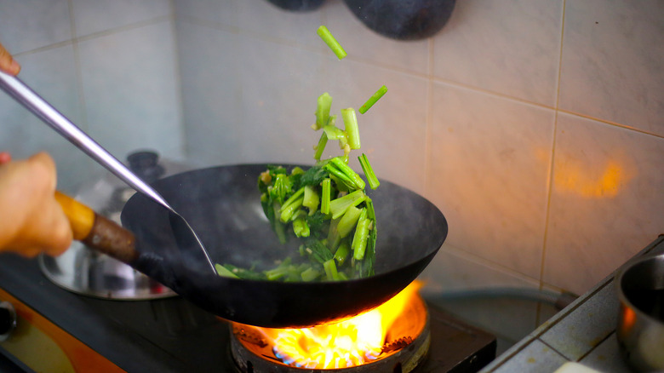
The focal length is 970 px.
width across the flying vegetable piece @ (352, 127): 14 mm.
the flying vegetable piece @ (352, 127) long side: 47 mm.
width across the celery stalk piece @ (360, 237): 16 mm.
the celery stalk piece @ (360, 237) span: 55 mm.
